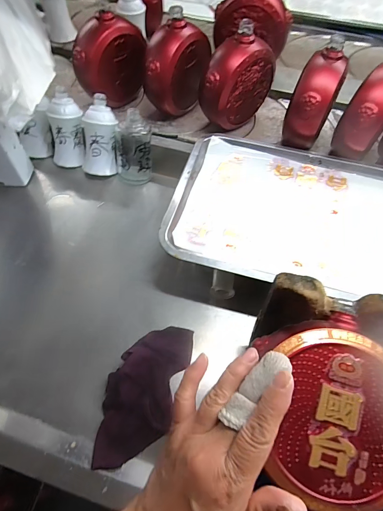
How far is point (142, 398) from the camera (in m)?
0.31
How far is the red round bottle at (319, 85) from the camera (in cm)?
49.0
